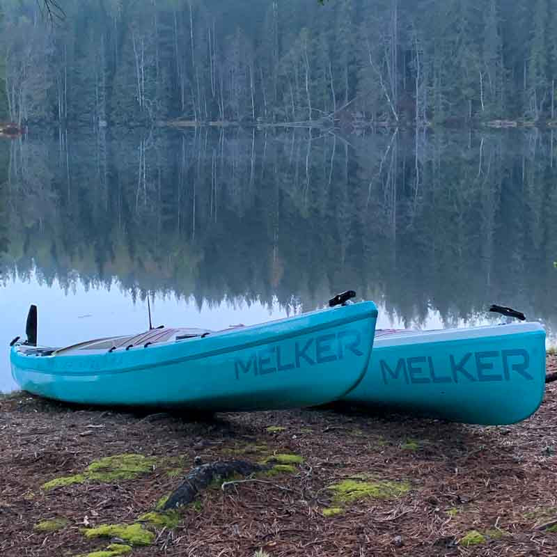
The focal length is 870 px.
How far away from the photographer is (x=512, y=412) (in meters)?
5.12

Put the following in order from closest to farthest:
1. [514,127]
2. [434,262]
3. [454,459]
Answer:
1. [454,459]
2. [434,262]
3. [514,127]

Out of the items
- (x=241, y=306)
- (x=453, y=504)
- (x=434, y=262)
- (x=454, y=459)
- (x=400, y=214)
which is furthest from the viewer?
(x=400, y=214)

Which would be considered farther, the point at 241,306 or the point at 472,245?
the point at 472,245

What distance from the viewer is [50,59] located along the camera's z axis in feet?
248

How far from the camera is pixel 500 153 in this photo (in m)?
38.8

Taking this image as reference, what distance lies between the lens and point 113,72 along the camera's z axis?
79.1 metres

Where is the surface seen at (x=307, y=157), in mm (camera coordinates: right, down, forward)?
(1306, -5492, 39531)

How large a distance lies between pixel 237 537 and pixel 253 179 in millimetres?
25693

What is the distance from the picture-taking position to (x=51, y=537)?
361 cm

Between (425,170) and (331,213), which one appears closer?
(331,213)

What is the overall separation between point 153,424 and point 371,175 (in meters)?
25.5

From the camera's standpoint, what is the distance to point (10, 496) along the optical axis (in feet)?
13.4

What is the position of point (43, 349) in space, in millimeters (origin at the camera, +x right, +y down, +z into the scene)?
(-1988, 598, 7398)

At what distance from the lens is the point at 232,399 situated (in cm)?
532

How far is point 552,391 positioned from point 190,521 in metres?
3.53

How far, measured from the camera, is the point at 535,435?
527cm

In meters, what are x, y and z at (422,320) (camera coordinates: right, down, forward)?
(1.82, 0.53, 11.05)

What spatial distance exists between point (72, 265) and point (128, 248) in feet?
7.68

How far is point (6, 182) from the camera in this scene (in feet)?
91.0

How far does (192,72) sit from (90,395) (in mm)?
76430

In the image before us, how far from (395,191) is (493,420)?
20.3 metres

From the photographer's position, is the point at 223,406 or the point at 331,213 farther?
the point at 331,213
